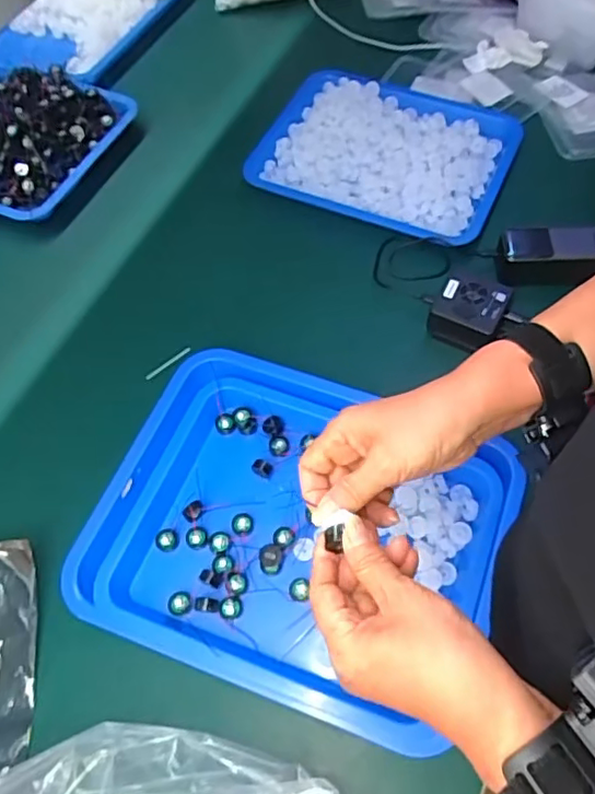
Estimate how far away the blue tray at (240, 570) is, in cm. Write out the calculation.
Edge pixels: (103, 492), (488, 626)
Physical span: about 39.2 cm
Apparent span = sqrt((488 - 103)^2 + (626 - 492)^2) = 408 px
Focal length: about 610 px
Distance from the camera = focal length * physical span / apparent span = 610 * 39.2 / 408 = 58.6 cm
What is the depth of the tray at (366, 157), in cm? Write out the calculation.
Edge pixels: (275, 120), (500, 191)
Physical span: about 32.0 cm
Apparent span = sqrt((500 - 275)^2 + (191 - 120)^2) = 236 px
Distance from the camera = focal length * physical span / apparent span = 610 * 32.0 / 236 = 82.7 cm
